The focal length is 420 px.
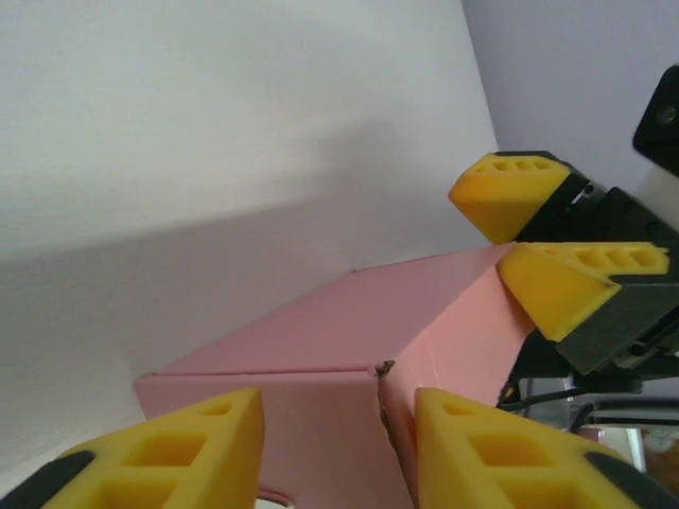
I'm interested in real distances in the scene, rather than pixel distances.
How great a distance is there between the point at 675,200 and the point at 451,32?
0.434 m

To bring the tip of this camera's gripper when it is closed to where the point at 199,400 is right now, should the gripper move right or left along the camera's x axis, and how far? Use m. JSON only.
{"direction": "left", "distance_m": 0.042}

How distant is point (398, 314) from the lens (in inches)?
4.93

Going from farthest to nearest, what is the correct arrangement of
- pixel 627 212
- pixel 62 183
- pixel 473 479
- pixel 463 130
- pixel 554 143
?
pixel 554 143 > pixel 463 130 > pixel 627 212 > pixel 62 183 > pixel 473 479

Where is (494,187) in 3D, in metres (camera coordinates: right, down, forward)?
(0.083, -0.035, 0.216)

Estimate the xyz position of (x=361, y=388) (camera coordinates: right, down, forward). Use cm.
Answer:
(0.5, 2.8, 8.7)

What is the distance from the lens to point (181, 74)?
0.178m

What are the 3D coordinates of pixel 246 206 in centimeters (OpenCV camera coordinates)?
(-4.2, -2.3, 19.5)

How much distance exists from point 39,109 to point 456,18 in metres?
0.574

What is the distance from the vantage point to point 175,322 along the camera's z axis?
156 millimetres

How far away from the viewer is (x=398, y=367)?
0.294 feet

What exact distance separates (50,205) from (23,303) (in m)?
0.031

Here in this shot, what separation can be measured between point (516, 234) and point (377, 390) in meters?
0.185

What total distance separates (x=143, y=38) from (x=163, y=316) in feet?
0.366

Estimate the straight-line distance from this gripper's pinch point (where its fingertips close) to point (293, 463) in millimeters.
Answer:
27

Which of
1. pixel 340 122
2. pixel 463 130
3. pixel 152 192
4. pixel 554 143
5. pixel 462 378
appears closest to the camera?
pixel 462 378

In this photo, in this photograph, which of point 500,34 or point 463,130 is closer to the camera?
point 463,130

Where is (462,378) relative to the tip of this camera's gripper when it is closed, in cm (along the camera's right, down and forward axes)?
(3.2, -0.1, 1.9)

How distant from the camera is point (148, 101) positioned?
16.3 centimetres

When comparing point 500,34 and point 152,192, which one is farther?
point 500,34

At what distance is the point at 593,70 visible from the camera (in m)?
0.612

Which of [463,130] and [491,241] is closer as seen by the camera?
[491,241]

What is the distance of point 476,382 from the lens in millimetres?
119

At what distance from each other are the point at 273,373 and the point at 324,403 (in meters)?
0.018

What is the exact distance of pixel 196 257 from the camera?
169 mm

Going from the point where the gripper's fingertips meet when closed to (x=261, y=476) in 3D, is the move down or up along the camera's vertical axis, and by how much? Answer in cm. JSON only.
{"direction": "down", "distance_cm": 2.8}

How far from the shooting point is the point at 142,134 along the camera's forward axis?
0.159m
